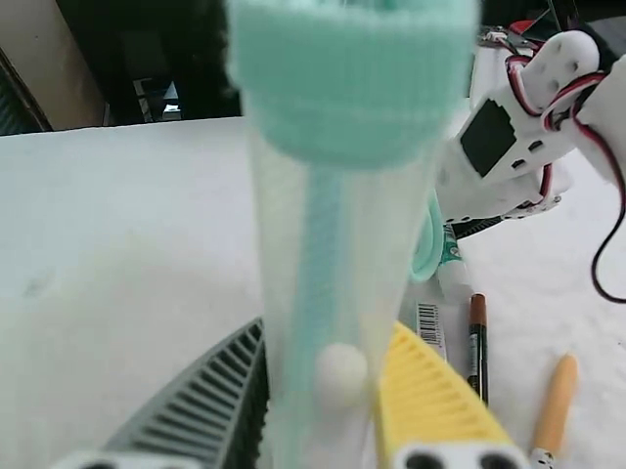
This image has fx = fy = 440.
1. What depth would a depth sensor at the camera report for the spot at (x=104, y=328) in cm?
27.3
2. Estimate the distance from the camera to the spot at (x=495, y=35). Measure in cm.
25.5
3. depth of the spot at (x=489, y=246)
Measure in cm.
32.6
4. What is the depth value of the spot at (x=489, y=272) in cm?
30.8
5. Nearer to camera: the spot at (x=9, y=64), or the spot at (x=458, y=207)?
spot at (x=458, y=207)
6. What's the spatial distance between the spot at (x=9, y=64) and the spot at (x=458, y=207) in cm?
95.0
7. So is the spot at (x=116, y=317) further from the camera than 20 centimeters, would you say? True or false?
True
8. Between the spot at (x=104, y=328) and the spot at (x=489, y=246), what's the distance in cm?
26.9
